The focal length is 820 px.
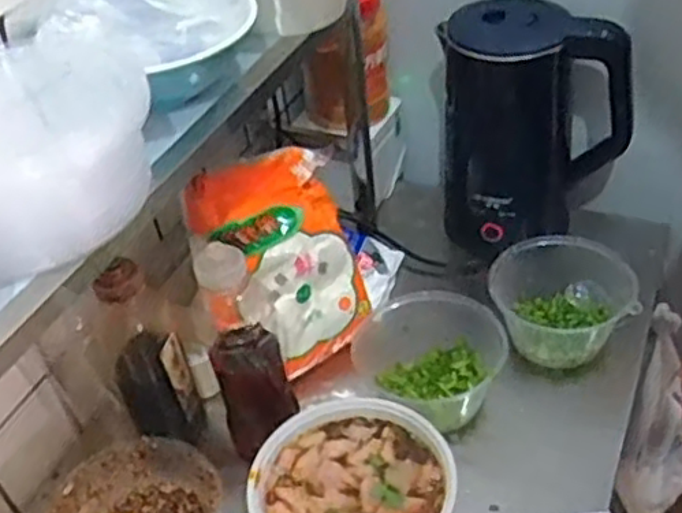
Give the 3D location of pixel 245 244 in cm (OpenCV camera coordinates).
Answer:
(-9.1, -1.1, 79.4)

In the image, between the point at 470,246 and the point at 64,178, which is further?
the point at 470,246

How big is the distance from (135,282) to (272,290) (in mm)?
164

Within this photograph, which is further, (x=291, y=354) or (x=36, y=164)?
(x=291, y=354)

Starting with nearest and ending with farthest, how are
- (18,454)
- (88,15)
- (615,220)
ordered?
(88,15), (18,454), (615,220)

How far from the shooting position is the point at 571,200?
1.085 metres

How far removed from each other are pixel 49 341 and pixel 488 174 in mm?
570

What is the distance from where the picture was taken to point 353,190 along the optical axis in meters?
1.058

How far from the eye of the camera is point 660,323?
40.89 inches

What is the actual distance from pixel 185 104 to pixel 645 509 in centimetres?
90.2

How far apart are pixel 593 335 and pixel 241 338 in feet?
1.163

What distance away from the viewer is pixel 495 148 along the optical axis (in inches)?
40.06

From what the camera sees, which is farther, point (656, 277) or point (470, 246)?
point (656, 277)

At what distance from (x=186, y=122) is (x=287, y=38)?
5.77 inches

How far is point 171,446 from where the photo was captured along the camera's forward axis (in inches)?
28.67

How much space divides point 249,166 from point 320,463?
30.4 cm

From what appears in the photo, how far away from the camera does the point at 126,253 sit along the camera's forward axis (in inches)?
35.28

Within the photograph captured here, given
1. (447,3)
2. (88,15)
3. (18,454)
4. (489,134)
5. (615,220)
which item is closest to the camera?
(88,15)

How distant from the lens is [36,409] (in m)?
0.775

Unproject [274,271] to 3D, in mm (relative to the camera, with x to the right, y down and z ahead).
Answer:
(-65, 15, 810)

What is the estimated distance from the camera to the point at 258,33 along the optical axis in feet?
2.546

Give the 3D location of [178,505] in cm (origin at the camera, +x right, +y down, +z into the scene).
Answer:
(-14.4, 22.1, 72.8)

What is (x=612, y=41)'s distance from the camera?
0.881m
